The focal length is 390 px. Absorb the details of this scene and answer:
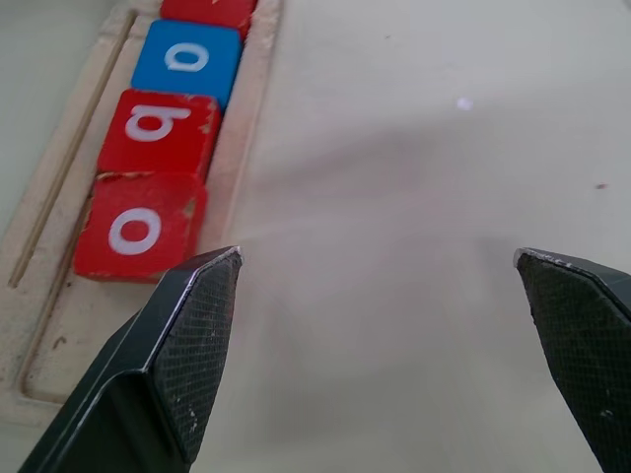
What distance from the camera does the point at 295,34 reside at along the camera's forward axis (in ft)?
0.48

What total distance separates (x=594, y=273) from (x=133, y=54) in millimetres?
149

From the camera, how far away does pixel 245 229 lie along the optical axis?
0.381 ft

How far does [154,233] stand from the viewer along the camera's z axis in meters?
0.10

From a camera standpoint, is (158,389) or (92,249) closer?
(158,389)

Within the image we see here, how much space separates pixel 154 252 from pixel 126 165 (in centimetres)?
2.8

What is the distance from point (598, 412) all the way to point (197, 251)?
0.313ft

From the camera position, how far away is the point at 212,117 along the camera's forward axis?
0.12 meters

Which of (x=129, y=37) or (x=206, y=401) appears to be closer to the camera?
(x=206, y=401)

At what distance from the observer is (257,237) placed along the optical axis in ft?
0.38

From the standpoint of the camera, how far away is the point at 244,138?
0.404ft

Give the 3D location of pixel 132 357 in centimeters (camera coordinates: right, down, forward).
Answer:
(-2.7, 1.8, 5.8)

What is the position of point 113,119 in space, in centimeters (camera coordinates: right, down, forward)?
(-5.8, -3.5, 11.4)

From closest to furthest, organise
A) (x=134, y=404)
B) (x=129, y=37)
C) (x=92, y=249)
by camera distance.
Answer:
(x=134, y=404) → (x=92, y=249) → (x=129, y=37)

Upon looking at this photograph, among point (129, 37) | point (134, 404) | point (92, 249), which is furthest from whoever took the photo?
point (129, 37)

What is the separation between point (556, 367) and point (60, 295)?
4.85 inches

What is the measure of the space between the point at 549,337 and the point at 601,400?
21 mm

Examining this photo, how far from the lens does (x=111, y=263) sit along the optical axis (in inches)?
3.87

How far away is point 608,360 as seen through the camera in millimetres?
66

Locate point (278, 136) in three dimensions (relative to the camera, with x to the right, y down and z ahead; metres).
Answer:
(-0.011, -0.033, 0.130)

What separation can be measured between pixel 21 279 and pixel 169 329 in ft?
0.23

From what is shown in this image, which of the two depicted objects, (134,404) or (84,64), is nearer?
(134,404)

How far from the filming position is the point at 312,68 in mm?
143
